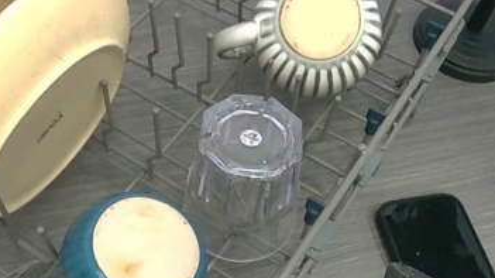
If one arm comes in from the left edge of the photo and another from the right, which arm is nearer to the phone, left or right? right
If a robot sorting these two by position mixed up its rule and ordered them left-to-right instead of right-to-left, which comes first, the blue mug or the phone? the blue mug
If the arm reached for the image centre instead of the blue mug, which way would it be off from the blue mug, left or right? right
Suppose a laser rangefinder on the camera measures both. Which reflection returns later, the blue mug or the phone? the phone
